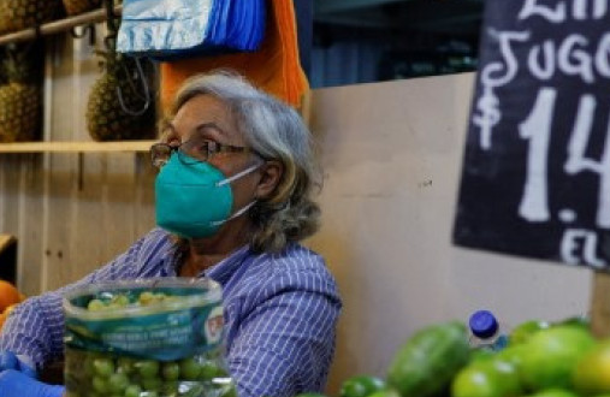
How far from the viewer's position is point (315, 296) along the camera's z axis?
9.60ft

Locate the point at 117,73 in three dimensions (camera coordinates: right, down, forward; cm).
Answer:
(-70, -46, 451)

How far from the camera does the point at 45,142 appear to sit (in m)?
5.49

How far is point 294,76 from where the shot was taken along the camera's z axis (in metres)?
3.63

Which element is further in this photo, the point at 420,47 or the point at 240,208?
the point at 420,47

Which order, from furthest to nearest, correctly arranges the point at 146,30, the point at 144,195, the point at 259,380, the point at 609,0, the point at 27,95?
the point at 27,95 > the point at 144,195 > the point at 146,30 > the point at 259,380 > the point at 609,0

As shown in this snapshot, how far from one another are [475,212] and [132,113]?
10.1 feet

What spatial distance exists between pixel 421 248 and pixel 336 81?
11564 millimetres

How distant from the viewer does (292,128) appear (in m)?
3.21

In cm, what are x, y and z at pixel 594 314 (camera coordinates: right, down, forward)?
(34, 14, 146)

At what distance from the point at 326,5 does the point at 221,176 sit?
999 centimetres

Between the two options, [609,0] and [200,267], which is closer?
[609,0]

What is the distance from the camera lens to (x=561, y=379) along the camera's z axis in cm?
131

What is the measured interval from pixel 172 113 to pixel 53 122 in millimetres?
2377

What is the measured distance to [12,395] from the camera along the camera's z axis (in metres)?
2.52

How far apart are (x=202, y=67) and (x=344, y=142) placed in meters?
0.60

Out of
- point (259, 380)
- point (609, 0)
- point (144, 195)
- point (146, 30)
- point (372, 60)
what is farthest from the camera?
point (372, 60)

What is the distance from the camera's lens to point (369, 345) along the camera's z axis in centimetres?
350

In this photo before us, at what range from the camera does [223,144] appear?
310 cm

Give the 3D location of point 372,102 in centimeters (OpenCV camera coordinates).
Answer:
(19, -27, 349)

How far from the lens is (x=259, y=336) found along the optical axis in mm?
2758

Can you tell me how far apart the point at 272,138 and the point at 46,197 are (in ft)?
9.78

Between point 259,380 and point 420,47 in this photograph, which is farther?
point 420,47
